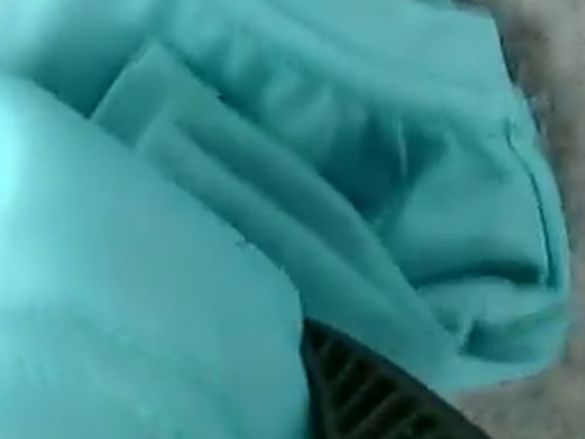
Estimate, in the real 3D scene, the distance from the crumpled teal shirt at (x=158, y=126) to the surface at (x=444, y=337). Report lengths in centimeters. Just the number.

5.7

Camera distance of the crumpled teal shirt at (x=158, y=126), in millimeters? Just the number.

165

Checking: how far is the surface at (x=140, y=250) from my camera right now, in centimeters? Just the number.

11.8

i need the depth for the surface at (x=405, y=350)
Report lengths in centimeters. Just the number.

16.5

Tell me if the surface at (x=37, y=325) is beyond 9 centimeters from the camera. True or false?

true

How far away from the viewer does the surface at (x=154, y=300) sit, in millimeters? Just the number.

114

